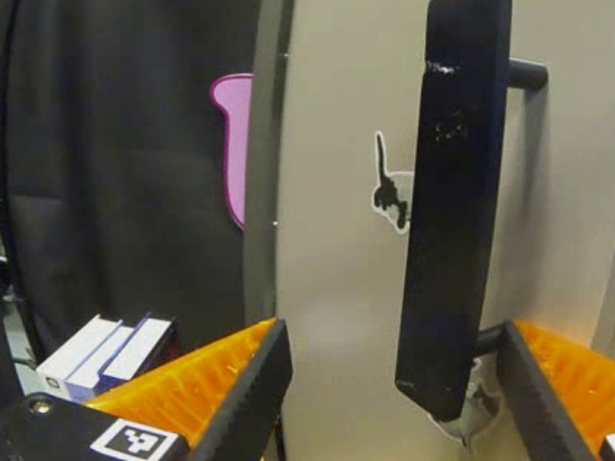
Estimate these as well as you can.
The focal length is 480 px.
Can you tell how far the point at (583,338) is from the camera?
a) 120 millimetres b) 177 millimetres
a

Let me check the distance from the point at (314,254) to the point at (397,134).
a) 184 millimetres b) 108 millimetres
b

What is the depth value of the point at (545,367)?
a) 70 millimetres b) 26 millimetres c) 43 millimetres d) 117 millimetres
d

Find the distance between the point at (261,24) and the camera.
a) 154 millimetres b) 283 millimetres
b

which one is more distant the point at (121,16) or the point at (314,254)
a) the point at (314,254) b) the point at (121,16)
b

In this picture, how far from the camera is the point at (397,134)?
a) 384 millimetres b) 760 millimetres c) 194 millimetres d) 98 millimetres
c

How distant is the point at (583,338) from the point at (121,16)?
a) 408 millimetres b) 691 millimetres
b

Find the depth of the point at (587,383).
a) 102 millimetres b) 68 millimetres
a

